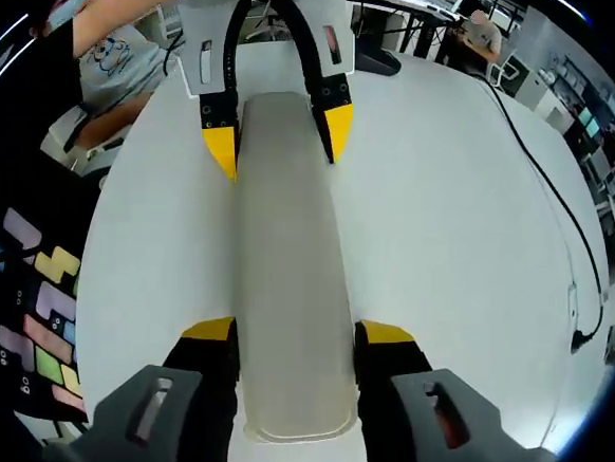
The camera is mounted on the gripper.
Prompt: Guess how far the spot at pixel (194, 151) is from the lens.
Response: 6.8 in

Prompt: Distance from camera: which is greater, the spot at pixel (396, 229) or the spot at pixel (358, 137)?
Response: the spot at pixel (358, 137)

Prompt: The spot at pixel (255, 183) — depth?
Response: 4.8 in

